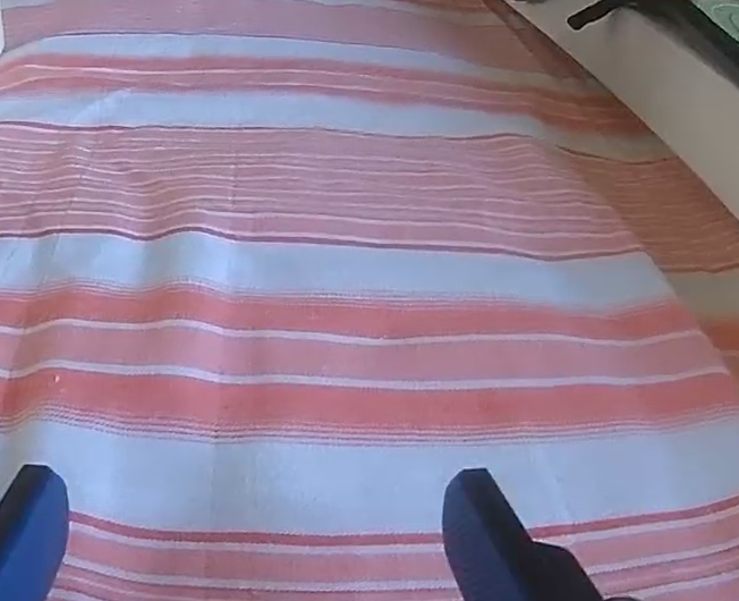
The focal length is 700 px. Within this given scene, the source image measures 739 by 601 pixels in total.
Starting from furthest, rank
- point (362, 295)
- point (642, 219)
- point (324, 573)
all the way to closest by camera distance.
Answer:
point (642, 219)
point (362, 295)
point (324, 573)

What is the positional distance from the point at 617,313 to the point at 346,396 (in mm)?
97

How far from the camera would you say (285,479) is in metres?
0.155

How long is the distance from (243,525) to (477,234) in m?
0.138

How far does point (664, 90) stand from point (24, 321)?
0.942 feet

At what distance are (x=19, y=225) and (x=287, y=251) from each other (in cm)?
9.4

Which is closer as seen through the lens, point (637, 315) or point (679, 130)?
point (637, 315)

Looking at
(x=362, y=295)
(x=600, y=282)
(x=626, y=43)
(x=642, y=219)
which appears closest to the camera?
(x=362, y=295)

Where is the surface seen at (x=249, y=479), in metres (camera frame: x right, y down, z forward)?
(-0.026, 0.041, 0.153)

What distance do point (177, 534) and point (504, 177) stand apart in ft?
0.636

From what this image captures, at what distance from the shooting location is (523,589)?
0.269ft

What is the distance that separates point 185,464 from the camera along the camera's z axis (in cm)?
15.3

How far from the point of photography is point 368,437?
0.553ft

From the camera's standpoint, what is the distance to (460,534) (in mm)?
105

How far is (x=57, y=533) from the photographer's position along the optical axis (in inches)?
3.87

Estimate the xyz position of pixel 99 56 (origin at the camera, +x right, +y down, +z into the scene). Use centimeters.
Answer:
(-13.9, -13.0, 33.1)

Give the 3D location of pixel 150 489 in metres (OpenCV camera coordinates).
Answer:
(-0.048, 0.043, 0.146)

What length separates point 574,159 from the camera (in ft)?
0.977

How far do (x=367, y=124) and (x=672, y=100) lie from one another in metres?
0.144

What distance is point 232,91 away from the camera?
0.309 metres

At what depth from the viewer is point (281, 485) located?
0.505 feet

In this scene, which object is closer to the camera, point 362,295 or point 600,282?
point 362,295

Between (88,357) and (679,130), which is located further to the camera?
(679,130)
